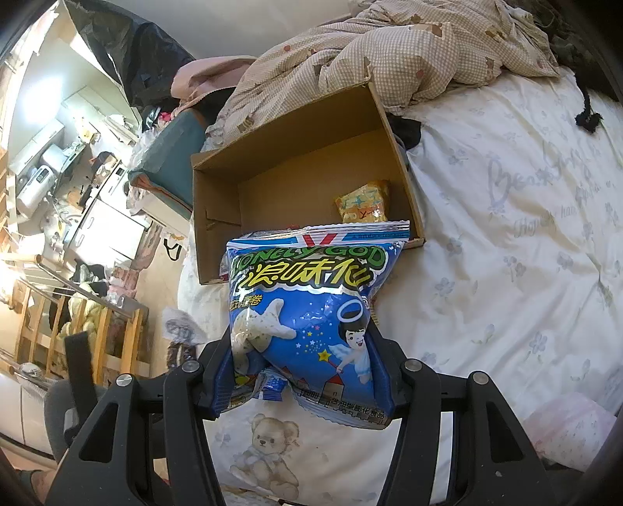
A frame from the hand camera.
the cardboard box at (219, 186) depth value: 14.5 in
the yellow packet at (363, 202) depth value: 10.1 in
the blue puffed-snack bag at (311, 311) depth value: 3.4 in
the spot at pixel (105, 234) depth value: 77.5 in
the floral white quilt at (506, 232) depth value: 7.6 in
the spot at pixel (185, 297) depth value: 18.5 in
